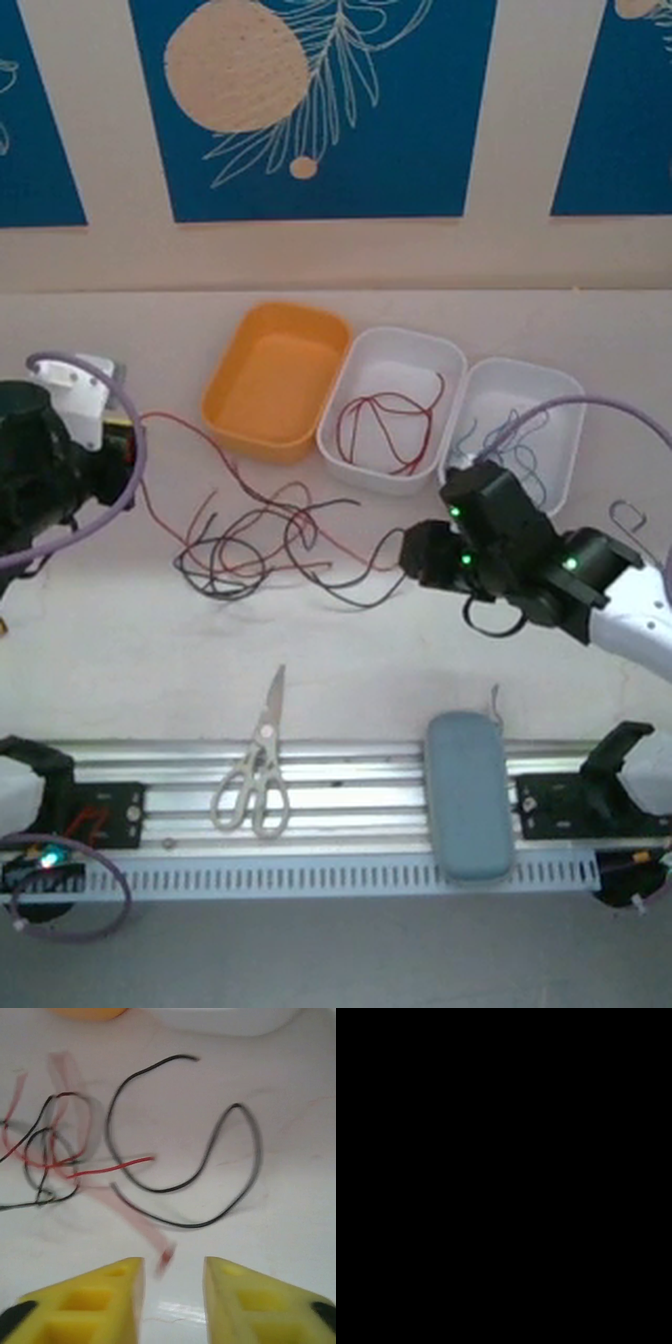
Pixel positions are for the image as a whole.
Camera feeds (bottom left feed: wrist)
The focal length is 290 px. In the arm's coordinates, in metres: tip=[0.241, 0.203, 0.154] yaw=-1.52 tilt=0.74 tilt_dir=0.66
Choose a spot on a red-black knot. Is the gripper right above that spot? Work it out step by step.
Red-black knot: pixel (48, 1164)
Spot straight below the gripper: (258, 1233)
Offset right in the image ≈ -0.239 m
Offset up in the image ≈ 0.067 m
Image right, in the arm's axes = (cos(yaw), sin(yaw)) = (cos(-1.52), sin(-1.52)) = (0.051, -0.999)
Image up, in the arm's axes = (-sin(yaw), cos(yaw)) = (0.999, 0.051)
Move = offset right · image right + offset up · image up = -0.239 · (0.051, -0.999) + 0.067 · (0.999, 0.051) = (0.055, 0.242) m
Target = tip + move = (0.241, 0.203) + (0.055, 0.242) = (0.296, 0.445) m
Distance to move = √(0.055² + 0.242²) = 0.248 m
Lined up (within 0.02 m)? 0.248 ≥ 0.02, so no
